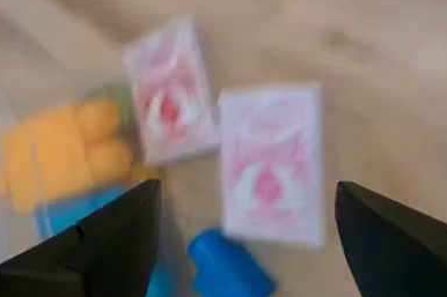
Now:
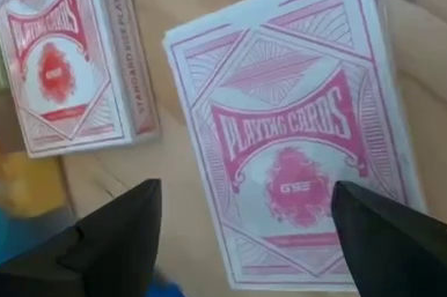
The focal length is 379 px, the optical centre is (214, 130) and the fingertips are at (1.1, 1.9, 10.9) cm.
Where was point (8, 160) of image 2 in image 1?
[134, 165]
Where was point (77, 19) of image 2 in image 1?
[184, 79]
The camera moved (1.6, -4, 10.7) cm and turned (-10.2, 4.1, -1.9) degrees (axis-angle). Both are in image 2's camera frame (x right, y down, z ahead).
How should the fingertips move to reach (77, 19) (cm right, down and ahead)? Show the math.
In image 1: (184, 79)
Lens distortion: small
Corrected for the turn = (184, 79) rotated by (10.2, -4.1, 1.9) degrees = (158, 6)
Shift in x = 158 − 77 = 81 px
Pixels from centre = 158 − 214 = -56 px
Depth = (focal length × move right − pixels from centre × move ahead) ÷ shift = (379 × 1.6 − (-56) × 10.7) ÷ 81 = (606.4 − (-599.2)) ÷ 81 = 1205.6 ÷ 81 = 14.9 cm
Right of the camera = (x − centre x) × depth ÷ focal length = (77 − 214) × 14.9 ÷ 379 = -5.4 cm
Down from the camera = (y − centre y) × depth ÷ focal length = (19 − 130) × 14.9 ÷ 379 = -4.4 cm
From the fingertips = (right, down, depth) − fingertips = (-5.4, -4.4, 14.9) − (1.1, 1.9, 10.9) = (-6.5, -6.3, 4.0) cm
Between the fingers? no
